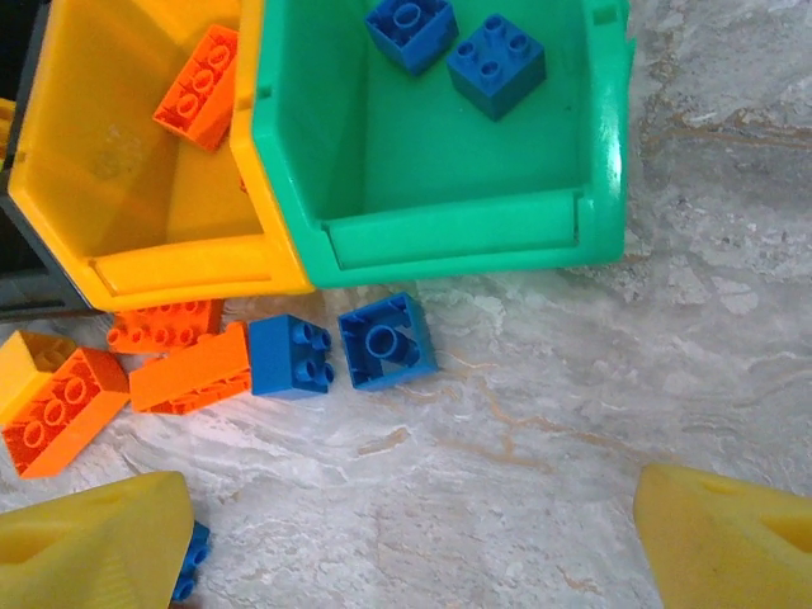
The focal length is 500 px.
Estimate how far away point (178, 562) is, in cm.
9.0
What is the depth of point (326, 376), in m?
0.22
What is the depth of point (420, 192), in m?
0.23
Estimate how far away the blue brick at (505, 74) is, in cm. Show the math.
True span ≈ 3.6 cm
Edges: (471, 36), (525, 95)
Apparent span = √((525 − 471)² + (95 − 36)²) = 80 px
Distance = focal length × true span ÷ apparent span = 500 × 3.6 ÷ 80 = 22.5 cm
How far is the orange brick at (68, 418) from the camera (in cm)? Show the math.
True span ≈ 3.8 cm
Edges: (39, 391), (92, 439)
Apparent span = √((92 − 39)² + (439 − 391)²) = 72 px
Distance = focal length × true span ÷ apparent span = 500 × 3.8 ÷ 72 = 26.4 cm
